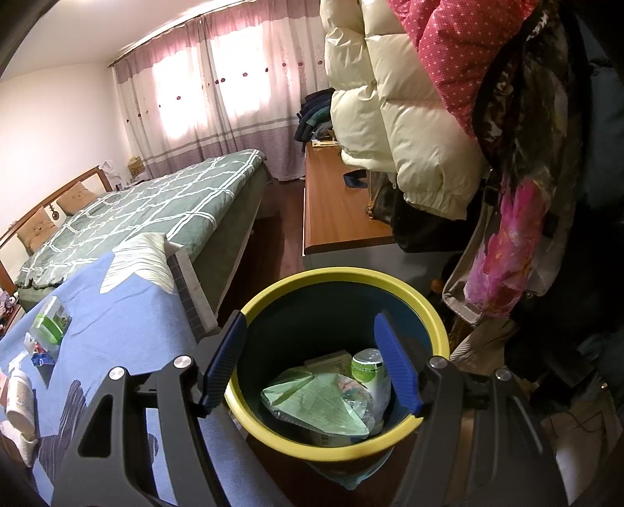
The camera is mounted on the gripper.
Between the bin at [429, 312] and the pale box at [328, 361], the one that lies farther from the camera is the pale box.
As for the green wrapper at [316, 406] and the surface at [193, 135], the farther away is the surface at [193, 135].
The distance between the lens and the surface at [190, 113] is 91.3 inches.
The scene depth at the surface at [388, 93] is 7.8 inches.
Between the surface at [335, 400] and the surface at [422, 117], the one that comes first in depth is the surface at [422, 117].
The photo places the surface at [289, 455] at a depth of 5.3 inches.
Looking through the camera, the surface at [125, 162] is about 97.3 inches away.
